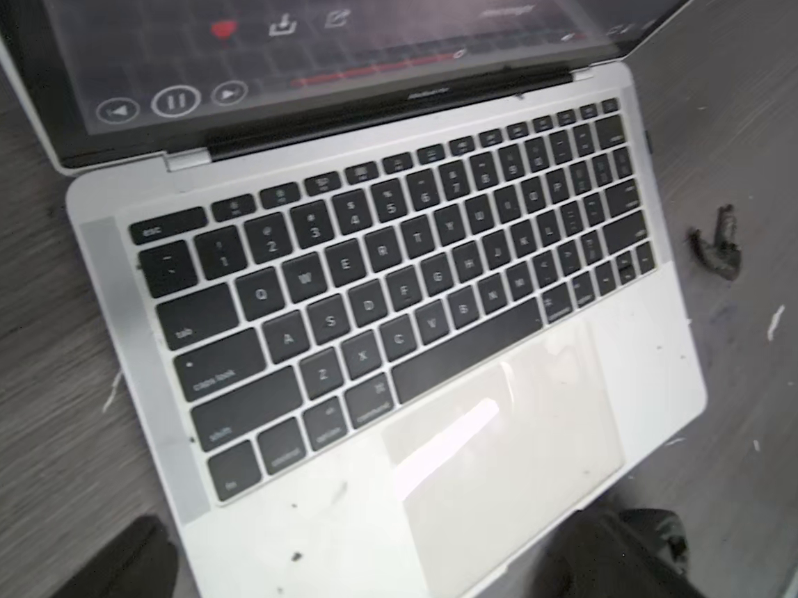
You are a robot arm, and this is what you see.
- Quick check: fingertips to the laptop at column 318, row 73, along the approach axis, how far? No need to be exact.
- 4 in
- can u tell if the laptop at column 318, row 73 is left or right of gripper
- Left
